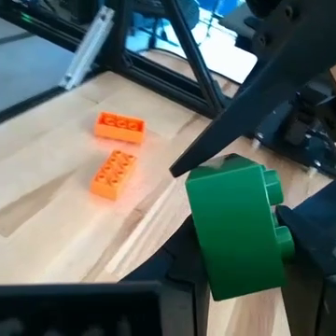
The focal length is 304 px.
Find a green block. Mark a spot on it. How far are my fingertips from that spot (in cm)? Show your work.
Where the fingertips would meet: pixel (241, 220), depth ≈ 10.9 cm
Green block: pixel (236, 229), depth ≈ 7.8 cm
Forward = object depth − fingertip depth = 7.8 − 10.9 = -3.1 cm
Right of the fingertips ≈ -0.4 cm
Down from the fingertips ≈ -0.3 cm
Straight-line distance = √(forward² + right² + down²) = √((-3.1)² + (-0.4)² + (-0.3)²) = 3.1 cm
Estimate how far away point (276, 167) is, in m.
0.50
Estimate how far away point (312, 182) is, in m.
0.50
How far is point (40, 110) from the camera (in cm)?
42.6
